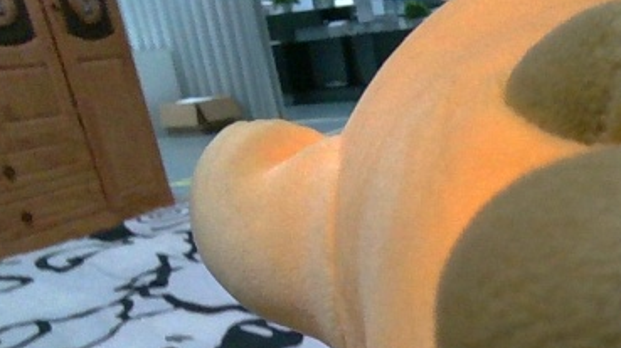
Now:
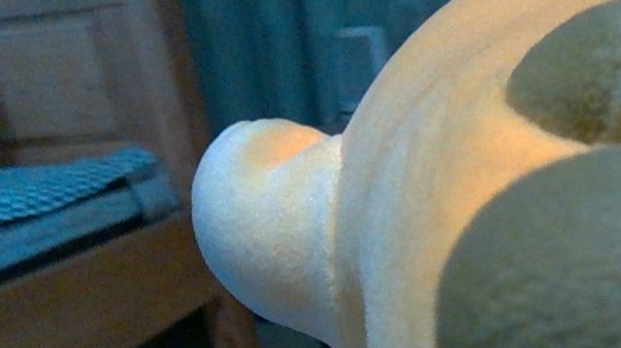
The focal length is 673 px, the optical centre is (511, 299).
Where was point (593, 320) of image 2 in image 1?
moved
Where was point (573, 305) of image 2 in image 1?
moved
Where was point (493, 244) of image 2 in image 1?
moved
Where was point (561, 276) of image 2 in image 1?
moved
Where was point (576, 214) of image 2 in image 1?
moved
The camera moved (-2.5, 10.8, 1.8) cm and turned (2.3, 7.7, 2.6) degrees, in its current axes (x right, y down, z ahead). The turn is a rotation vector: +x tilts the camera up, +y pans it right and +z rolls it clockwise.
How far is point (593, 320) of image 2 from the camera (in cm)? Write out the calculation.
Match in image 1: it moved, so can't triangulate
Estimated depth: about 4.6 cm
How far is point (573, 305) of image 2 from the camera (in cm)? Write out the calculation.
Match in image 1: it moved, so can't triangulate
Estimated depth: about 4.7 cm
